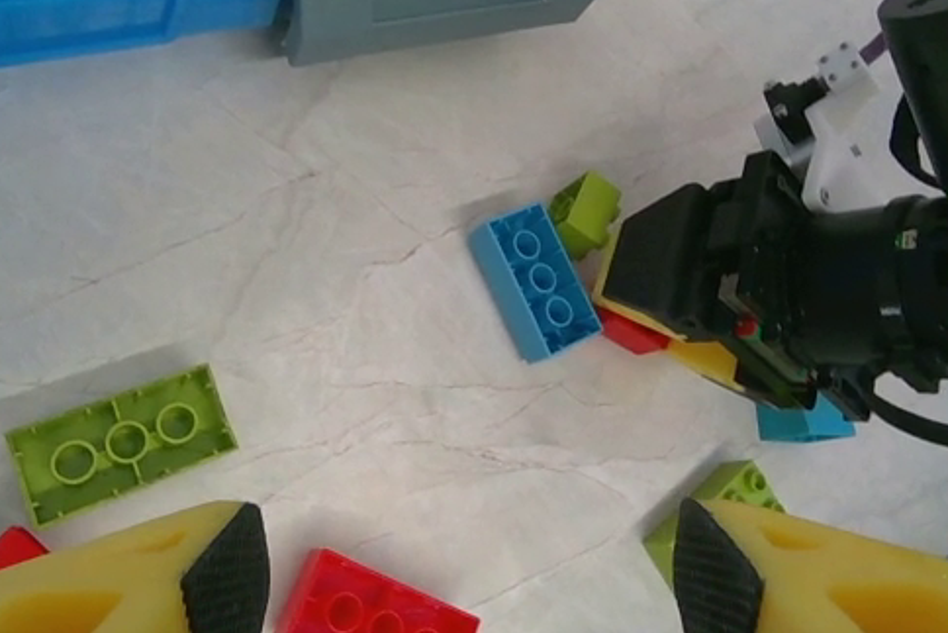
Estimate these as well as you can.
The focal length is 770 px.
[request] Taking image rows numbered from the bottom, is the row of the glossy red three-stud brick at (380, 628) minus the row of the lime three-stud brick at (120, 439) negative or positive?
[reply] negative
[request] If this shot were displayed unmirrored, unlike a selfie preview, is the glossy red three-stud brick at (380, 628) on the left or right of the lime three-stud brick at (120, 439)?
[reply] right
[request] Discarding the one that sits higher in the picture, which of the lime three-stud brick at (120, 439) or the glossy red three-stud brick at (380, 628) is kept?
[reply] the glossy red three-stud brick
